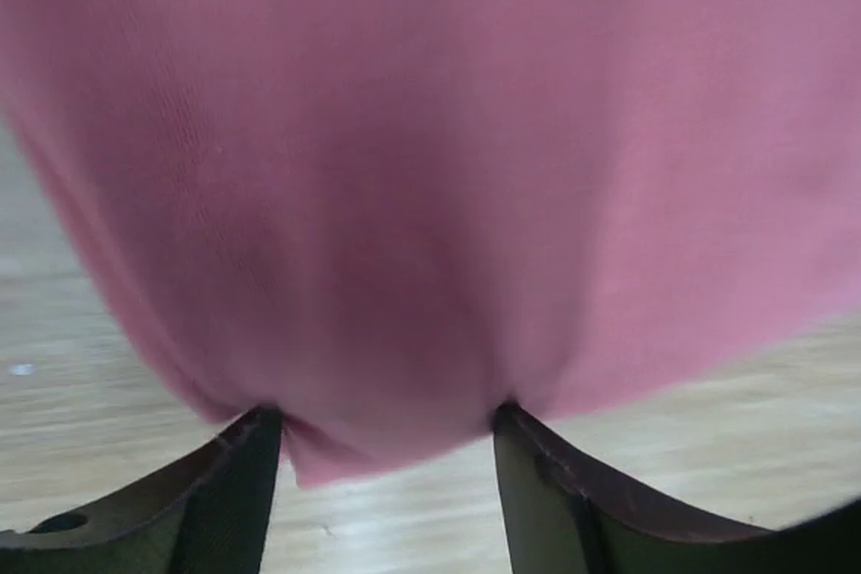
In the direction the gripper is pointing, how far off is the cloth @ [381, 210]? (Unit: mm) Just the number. 26
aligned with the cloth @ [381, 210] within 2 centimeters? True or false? False
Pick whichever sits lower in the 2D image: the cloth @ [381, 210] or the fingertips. The fingertips
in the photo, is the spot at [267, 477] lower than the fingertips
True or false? True
